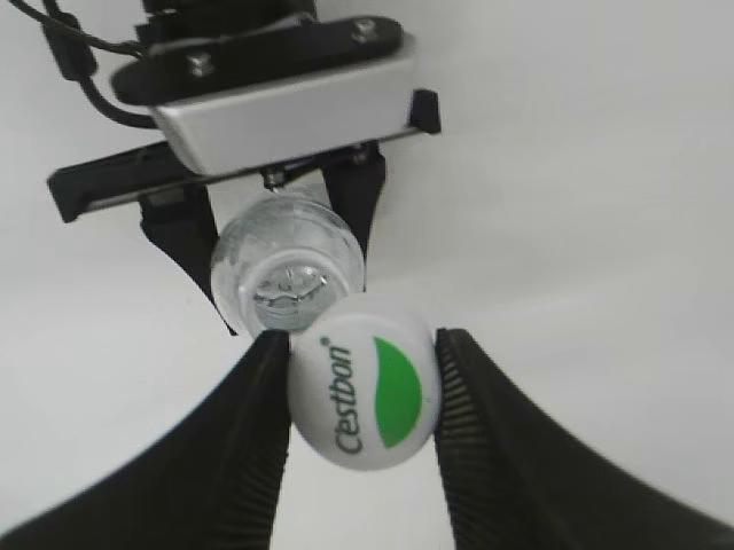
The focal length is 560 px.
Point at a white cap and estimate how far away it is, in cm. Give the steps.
Position in the image: (362, 397)
Edge pixels: (288, 382), (439, 382)
Span in pixels = 439 - 288 = 151 px
Actual span: about 2.9 cm
Depth = focal length * actual span / span in pixels = 560 * 2.9 / 151 = 10.8 cm
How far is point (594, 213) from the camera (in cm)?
34.2
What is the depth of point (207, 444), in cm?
7.7
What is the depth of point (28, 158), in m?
0.30
